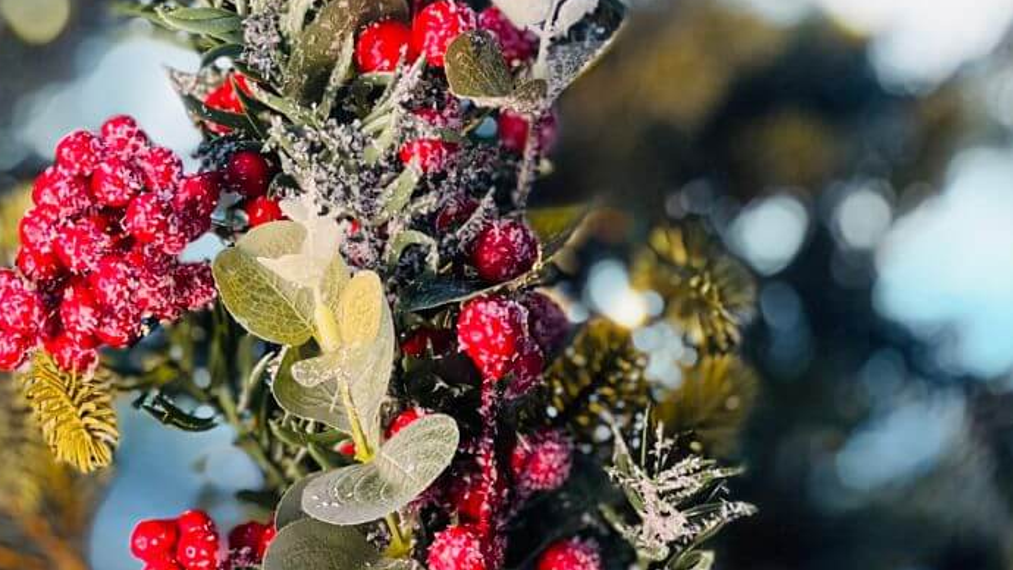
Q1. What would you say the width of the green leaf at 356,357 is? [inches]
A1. Something like 0.9 inches.

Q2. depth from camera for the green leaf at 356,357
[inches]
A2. It's about 20.8 inches away.

